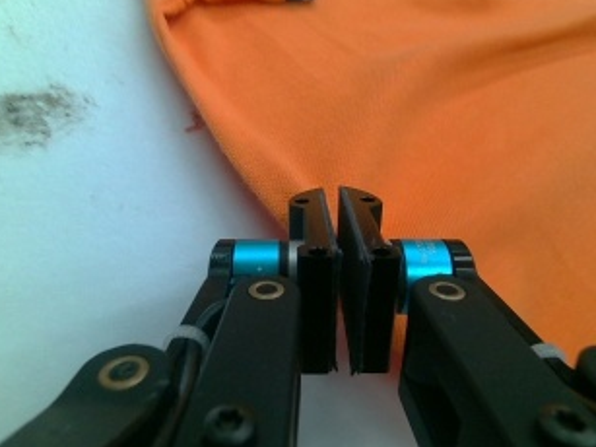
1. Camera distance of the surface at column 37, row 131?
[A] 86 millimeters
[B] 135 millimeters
B
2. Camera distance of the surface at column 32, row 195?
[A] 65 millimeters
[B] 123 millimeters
B
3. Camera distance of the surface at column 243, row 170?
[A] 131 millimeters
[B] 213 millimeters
A
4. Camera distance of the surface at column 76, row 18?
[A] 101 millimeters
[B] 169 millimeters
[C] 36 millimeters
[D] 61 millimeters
B
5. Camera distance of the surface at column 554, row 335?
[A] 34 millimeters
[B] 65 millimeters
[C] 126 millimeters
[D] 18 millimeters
C
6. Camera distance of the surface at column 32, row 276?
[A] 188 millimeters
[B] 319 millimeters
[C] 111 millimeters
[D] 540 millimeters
C
